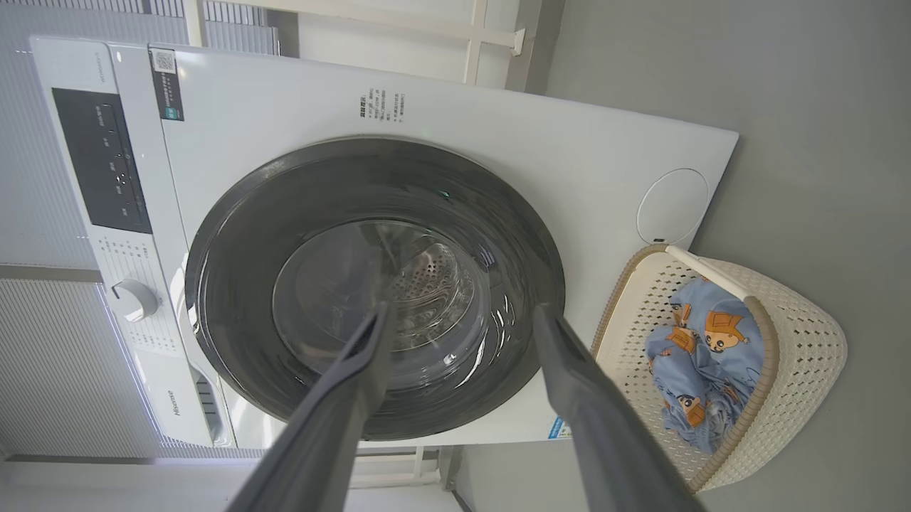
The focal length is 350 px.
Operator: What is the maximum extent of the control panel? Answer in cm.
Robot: 16
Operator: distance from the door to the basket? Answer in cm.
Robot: 57
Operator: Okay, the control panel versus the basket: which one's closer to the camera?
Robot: basket
